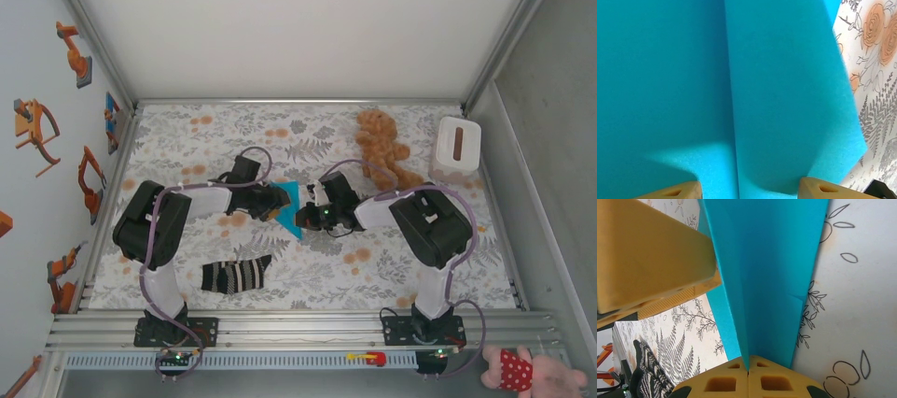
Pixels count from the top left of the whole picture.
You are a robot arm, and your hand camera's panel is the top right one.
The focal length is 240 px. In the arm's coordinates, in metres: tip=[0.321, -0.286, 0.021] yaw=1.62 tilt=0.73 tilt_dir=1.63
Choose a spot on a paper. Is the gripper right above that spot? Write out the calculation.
Paper: at (783, 107)
Where the gripper would land: (743, 185)
Gap right in the picture ≈ 0.011 m
Gap up in the picture ≈ 0.035 m
Picture right, in the arm's axes = (cos(yaw), sin(yaw)) = (cos(1.62), sin(1.62)) = (-0.049, 0.999)
Picture up, in the arm's axes = (-sin(yaw), cos(yaw)) = (-0.999, -0.049)
Move = gap right * picture right + gap up * picture up = 0.011 * (-0.049, 0.999) + 0.035 * (-0.999, -0.049) = (-0.036, 0.009) m
New position = tip + move = (0.321, -0.286) + (-0.036, 0.009) = (0.285, -0.277) m
Length of the move = sqrt((-0.036)^2 + 0.009^2) = 0.037 m
Lined up (within 0.02 m)? 0.037 >= 0.02, so no
